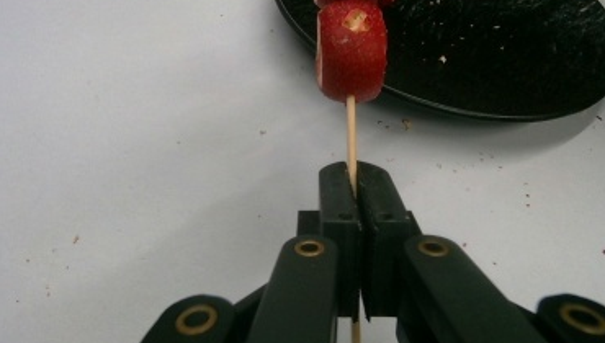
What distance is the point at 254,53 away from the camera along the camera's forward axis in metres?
0.196

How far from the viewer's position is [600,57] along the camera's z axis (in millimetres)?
190

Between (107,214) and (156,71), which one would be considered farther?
(156,71)

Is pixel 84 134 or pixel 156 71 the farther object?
pixel 156 71

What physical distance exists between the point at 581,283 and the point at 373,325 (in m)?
0.092

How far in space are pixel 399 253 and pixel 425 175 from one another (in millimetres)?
96

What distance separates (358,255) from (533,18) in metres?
0.230

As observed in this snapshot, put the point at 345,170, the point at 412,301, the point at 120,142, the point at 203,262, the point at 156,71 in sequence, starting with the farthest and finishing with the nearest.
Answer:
the point at 156,71 → the point at 120,142 → the point at 203,262 → the point at 345,170 → the point at 412,301

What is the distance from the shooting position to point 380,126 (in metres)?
0.174

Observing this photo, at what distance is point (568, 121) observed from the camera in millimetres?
188

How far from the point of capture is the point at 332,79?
0.091 metres

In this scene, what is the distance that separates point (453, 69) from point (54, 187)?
19.4 centimetres

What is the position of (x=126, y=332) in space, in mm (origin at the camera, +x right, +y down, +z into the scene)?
(-57, 52, 116)

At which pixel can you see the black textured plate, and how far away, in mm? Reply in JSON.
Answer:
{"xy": [499, 49], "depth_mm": 203}

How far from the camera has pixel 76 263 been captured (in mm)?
127

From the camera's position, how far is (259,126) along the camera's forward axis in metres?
0.168

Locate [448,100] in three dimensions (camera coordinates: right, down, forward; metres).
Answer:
(0.067, -0.033, 0.160)

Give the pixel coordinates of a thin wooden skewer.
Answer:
[350, 131]

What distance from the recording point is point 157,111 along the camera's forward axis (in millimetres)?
168
